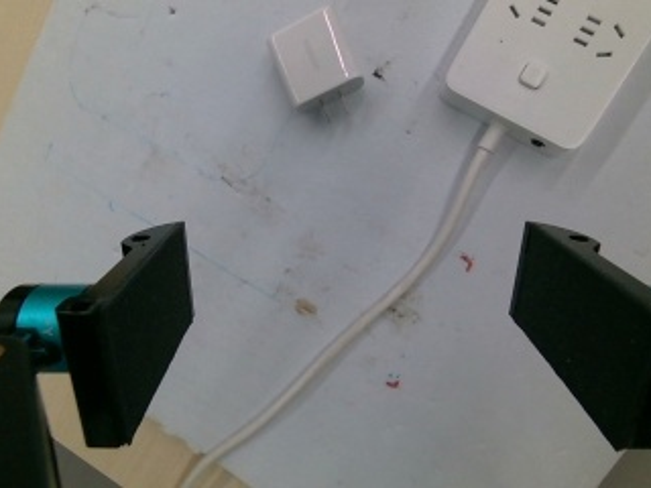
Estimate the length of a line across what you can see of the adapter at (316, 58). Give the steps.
Actual size ≈ 4.0 cm
Edge pixels: (281, 74), (342, 47)
Size in pixels = sqrt((342 - 281)^2 + (74 - 47)^2) = 67 px
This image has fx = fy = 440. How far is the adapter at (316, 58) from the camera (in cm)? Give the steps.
Distance from the camera = focal length * actual size / size in pixels = 440 * 4.0 / 67 = 26.3 cm
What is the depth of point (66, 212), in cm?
34.1
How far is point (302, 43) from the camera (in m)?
0.27
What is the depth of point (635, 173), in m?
0.27
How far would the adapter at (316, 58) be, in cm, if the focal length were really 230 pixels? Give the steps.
Distance from the camera = focal length * actual size / size in pixels = 230 * 4.0 / 67 = 13.7 cm
